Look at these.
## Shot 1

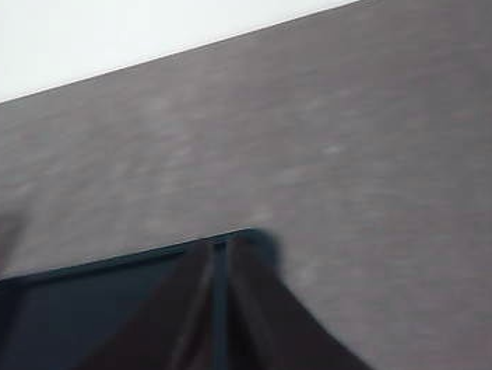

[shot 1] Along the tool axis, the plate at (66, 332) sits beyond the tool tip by 26.7 centimeters.
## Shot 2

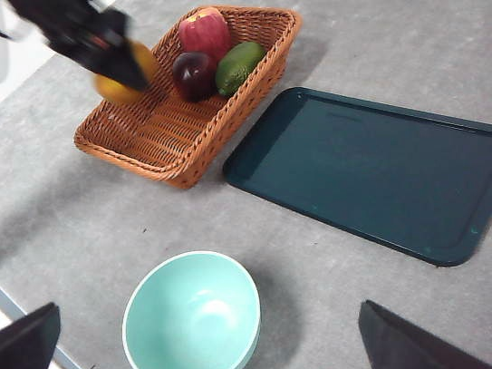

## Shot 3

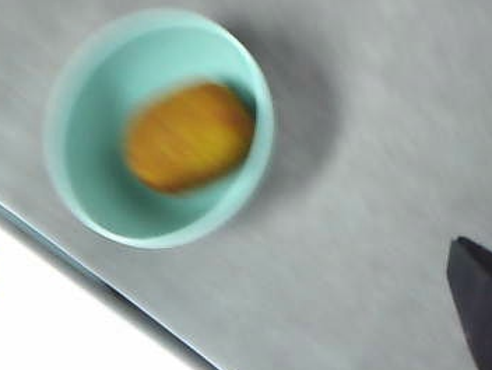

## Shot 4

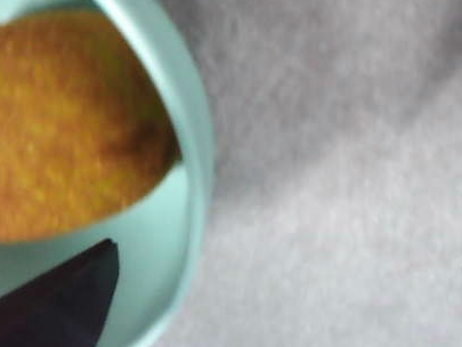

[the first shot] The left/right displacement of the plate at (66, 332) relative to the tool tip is 11.0 centimeters to the left.
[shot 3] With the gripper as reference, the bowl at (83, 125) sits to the left.
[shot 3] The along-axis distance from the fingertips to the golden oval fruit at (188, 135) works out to 18.6 centimeters.
